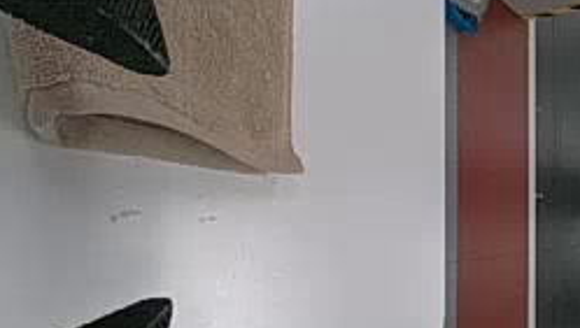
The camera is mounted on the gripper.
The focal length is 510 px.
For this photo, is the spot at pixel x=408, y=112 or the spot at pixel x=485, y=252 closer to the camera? The spot at pixel x=408, y=112 is in front.
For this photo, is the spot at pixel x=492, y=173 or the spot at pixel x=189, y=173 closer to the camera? The spot at pixel x=189, y=173 is in front.
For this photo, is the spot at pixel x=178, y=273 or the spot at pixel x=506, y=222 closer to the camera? The spot at pixel x=178, y=273 is in front.
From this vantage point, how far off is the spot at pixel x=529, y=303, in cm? The spot at pixel x=529, y=303 sits about 279 cm away.
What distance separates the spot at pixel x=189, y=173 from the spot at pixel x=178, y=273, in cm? Approximately 6 cm.
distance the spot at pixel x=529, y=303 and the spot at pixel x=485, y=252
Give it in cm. I'd say 67 cm.
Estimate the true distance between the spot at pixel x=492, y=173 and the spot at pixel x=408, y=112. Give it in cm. About 228 cm.
